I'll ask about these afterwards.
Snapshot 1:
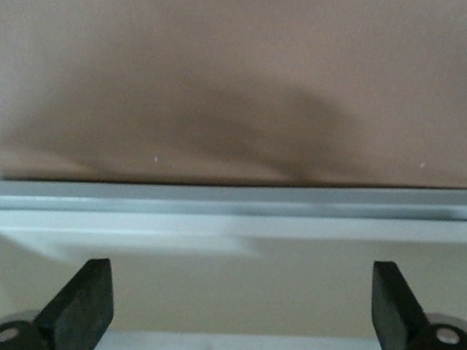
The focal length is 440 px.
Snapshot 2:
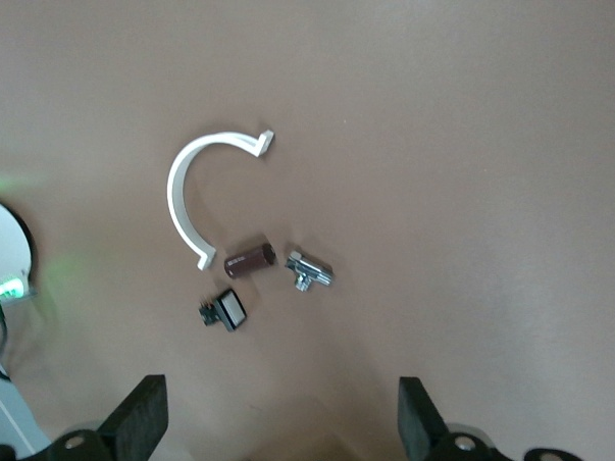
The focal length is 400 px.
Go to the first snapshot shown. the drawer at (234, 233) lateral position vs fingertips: left: 0.2 in
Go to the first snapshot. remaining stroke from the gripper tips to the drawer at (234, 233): 1.0 in
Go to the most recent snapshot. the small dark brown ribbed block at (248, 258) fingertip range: 13.4 in
